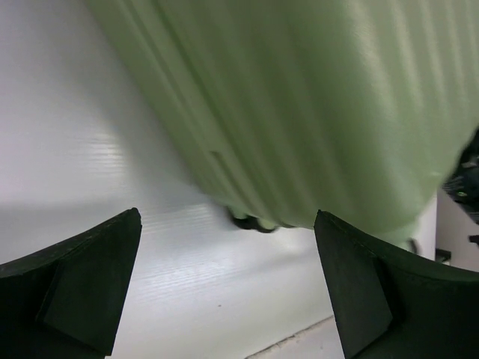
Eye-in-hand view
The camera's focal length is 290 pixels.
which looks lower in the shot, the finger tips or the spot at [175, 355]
In the shot, the spot at [175, 355] appears lower than the finger tips.
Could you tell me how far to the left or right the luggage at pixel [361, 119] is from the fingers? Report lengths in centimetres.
6.5cm to the right, approximately.
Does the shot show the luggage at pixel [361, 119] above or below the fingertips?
In the shot, the luggage at pixel [361, 119] is above the fingertips.
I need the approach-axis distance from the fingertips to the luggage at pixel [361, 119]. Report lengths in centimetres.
The luggage at pixel [361, 119]: 3.1cm.
